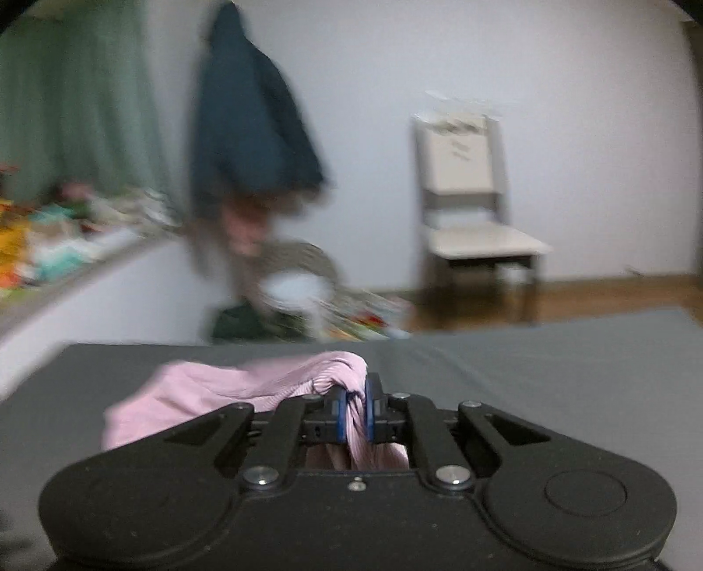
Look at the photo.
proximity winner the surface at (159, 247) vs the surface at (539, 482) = the surface at (539, 482)
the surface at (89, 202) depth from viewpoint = 1.021 m
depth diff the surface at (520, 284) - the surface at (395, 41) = 0.657 m
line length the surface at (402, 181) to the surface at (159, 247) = 1.040 m
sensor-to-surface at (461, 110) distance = 1.212 m
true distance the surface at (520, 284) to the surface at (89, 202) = 2.252 m
